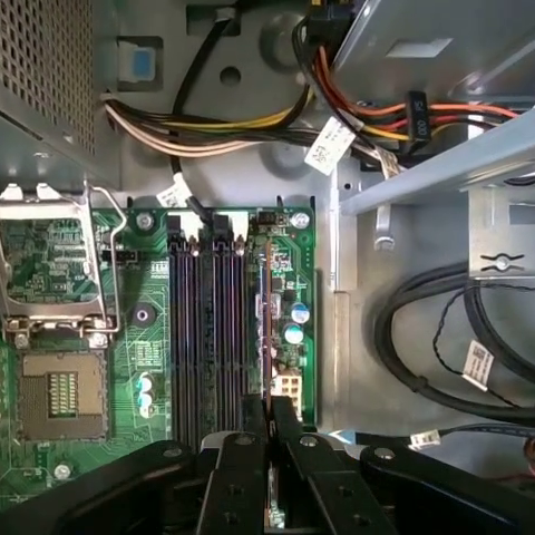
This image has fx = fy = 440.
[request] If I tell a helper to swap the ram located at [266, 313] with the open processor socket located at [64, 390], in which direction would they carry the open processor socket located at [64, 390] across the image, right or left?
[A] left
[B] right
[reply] [B]
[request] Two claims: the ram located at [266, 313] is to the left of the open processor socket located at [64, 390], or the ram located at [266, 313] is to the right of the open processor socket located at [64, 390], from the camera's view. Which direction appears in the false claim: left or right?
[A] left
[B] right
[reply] [A]
